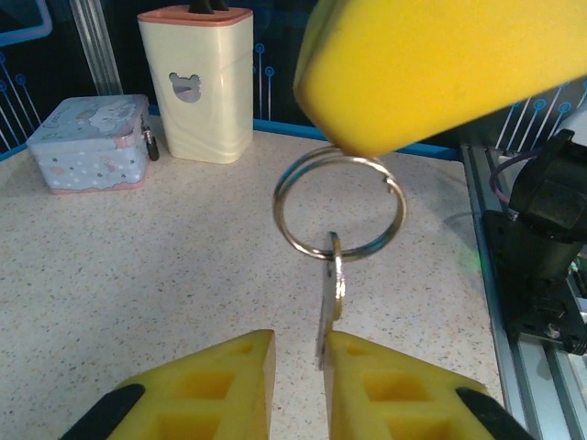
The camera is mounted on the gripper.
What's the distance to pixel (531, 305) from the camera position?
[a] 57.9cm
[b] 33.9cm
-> [b]
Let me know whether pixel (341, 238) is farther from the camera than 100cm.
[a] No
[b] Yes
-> [a]
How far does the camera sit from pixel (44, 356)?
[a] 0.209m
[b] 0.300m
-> [b]
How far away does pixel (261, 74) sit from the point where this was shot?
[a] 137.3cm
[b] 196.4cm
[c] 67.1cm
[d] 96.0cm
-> [c]
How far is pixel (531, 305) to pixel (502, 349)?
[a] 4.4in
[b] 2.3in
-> [b]
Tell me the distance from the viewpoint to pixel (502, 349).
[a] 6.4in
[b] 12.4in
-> [b]
